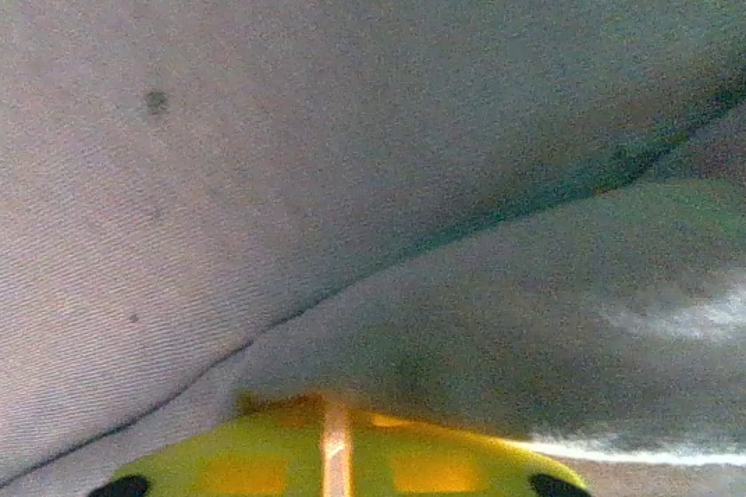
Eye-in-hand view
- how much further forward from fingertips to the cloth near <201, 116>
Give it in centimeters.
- 0.6 cm
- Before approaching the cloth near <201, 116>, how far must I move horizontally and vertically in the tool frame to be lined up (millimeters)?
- 19 mm left and 51 mm up
